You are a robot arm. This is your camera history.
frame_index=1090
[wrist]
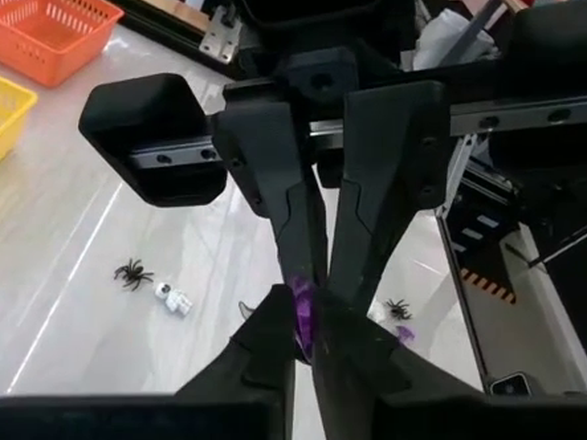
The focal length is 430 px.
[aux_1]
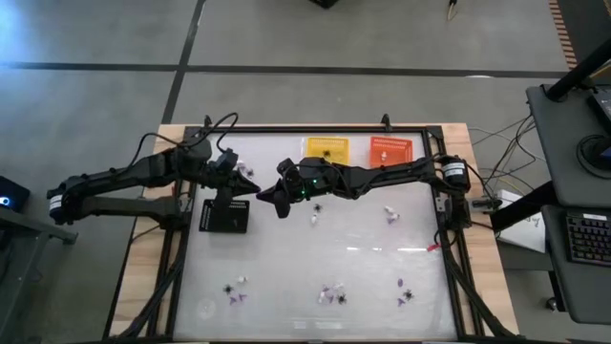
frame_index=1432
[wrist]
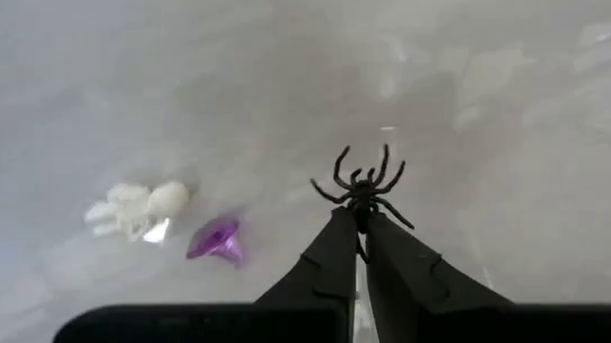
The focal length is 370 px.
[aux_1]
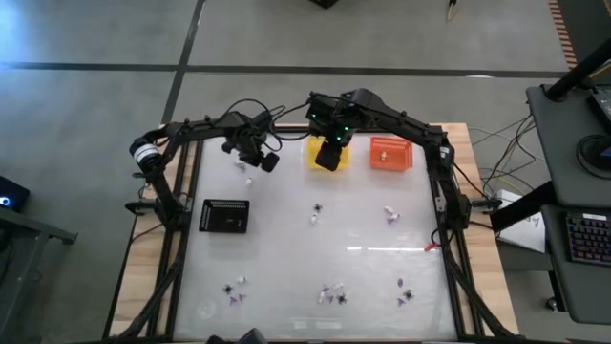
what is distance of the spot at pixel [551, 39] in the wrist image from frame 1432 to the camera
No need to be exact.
~123 mm
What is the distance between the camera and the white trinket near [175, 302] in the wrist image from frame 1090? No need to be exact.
~364 mm
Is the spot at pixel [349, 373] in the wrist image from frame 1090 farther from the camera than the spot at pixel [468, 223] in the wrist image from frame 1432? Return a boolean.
False
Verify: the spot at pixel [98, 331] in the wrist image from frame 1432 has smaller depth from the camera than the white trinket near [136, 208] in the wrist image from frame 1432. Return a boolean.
True
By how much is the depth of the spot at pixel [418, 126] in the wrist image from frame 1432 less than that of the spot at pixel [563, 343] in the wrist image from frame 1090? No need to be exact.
2226 mm
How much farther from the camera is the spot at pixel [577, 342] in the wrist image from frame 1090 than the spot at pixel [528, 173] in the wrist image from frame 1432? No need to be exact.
2194 mm
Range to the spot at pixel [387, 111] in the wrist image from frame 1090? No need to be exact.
~126 mm
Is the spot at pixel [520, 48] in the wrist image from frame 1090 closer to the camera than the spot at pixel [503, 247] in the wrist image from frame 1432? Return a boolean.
True
